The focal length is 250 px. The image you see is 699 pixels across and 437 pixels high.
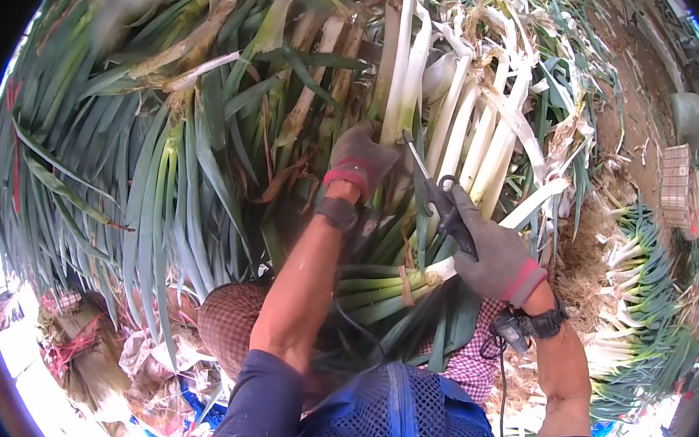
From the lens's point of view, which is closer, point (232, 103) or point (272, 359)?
point (272, 359)

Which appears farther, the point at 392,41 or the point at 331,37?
the point at 392,41

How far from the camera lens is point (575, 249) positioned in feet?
2.031

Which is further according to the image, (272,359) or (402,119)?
(402,119)

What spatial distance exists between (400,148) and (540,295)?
0.302 metres

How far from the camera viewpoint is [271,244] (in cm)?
43.6

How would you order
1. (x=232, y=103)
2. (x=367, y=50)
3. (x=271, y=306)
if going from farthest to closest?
(x=367, y=50) → (x=232, y=103) → (x=271, y=306)

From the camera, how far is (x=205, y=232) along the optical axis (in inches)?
14.66

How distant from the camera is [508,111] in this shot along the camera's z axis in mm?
349

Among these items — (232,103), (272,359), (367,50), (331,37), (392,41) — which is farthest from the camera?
(367,50)

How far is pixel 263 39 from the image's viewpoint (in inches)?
10.34

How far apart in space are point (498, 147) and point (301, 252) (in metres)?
0.366

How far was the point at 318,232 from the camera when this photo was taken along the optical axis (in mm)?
293

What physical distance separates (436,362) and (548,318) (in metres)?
0.215

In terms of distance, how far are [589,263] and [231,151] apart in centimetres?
102.5

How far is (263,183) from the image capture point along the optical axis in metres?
0.408

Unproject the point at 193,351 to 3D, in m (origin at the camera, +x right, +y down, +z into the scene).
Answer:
(-0.639, 0.536, 0.773)

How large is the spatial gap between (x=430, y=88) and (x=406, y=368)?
0.471 metres

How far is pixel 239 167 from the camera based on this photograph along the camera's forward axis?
368 mm

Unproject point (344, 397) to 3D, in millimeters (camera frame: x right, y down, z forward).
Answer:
(-10, 228, 262)

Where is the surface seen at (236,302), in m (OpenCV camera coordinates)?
(-0.159, 0.116, 0.314)

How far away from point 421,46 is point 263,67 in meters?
0.264

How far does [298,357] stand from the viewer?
24.9 cm
